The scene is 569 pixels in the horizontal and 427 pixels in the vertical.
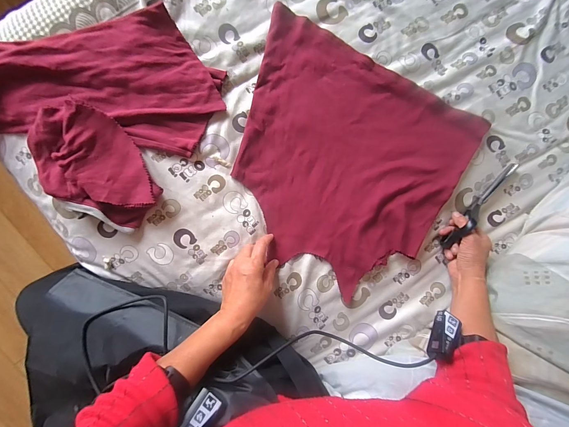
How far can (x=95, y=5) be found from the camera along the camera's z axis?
0.451m

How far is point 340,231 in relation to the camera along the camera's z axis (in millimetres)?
531

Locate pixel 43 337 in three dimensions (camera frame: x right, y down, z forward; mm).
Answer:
(-386, 199, 461)

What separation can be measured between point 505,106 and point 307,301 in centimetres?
56.7

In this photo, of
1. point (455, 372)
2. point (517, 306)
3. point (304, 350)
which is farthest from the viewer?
point (304, 350)

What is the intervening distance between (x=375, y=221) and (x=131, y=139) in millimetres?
455

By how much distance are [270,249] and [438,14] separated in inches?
22.78

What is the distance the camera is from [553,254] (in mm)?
443

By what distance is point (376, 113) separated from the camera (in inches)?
21.55

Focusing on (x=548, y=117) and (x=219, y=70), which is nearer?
(x=219, y=70)

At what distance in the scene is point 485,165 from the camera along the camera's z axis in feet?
1.877

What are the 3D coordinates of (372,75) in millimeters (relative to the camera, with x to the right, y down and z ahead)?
(170, -266, 536)

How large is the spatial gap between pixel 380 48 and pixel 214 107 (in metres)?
0.341

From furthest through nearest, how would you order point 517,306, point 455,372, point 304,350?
point 304,350, point 517,306, point 455,372

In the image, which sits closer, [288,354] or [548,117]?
[288,354]

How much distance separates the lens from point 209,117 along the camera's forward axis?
50.2 centimetres

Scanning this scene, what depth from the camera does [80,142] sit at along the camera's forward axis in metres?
0.448

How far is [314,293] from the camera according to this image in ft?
1.743

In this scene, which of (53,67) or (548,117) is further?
(548,117)

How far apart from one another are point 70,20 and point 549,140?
91.6 centimetres

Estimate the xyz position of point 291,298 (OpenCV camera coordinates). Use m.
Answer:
(0.014, 0.159, 0.526)

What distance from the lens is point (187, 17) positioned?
48.3cm

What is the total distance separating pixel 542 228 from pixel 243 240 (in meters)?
0.543
